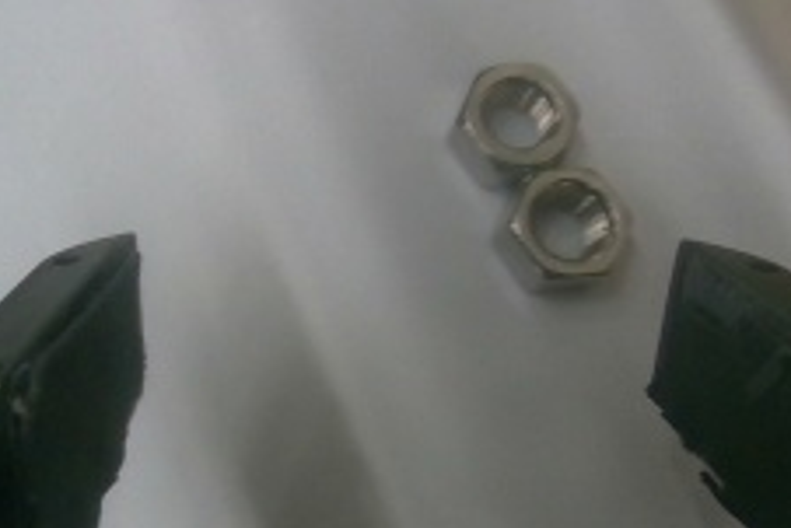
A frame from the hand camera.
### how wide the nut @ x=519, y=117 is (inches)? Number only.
0.9

